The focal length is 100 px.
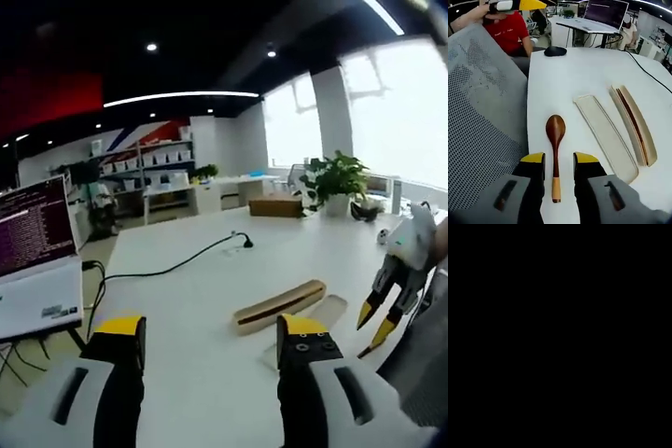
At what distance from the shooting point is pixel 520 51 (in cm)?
69.6

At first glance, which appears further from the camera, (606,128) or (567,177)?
(606,128)

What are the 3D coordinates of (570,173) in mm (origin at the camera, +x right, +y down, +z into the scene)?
(20, 115, 158)

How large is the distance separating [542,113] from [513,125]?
73mm

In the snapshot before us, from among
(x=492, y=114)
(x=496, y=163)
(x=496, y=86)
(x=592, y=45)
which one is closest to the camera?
(x=496, y=163)

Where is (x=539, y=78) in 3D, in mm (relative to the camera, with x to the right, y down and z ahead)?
(-65, -109, 302)

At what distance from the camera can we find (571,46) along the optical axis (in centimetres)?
172.2

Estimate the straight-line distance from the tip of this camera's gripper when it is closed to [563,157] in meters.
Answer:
0.059

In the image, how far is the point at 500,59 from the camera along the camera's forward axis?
18.8 centimetres

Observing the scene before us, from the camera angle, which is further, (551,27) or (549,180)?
(551,27)

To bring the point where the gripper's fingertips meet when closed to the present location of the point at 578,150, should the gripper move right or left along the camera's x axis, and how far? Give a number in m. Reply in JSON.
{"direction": "right", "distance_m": 0.029}

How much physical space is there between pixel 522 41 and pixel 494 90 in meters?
0.753

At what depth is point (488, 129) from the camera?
130 millimetres

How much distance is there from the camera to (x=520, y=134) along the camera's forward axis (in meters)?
0.215

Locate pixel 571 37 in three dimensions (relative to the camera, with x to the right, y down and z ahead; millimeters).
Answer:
(247, -1453, 1538)

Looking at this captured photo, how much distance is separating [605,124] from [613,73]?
0.221 metres

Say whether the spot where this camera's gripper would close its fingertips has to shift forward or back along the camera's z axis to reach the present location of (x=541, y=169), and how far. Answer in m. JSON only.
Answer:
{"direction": "back", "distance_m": 0.049}

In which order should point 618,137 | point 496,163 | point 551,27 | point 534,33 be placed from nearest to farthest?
point 496,163, point 618,137, point 551,27, point 534,33

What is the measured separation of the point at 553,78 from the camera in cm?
29.7

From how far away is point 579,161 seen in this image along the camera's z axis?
0.088 metres

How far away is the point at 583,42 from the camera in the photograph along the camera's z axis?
6.599 ft

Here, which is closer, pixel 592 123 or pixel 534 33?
pixel 592 123

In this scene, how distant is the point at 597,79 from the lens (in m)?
0.291

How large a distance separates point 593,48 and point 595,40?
1.590m

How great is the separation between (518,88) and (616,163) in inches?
12.08

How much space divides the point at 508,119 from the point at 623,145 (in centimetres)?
25.9

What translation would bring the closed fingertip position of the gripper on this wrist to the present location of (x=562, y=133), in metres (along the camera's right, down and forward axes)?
(-0.002, -0.009, 0.066)
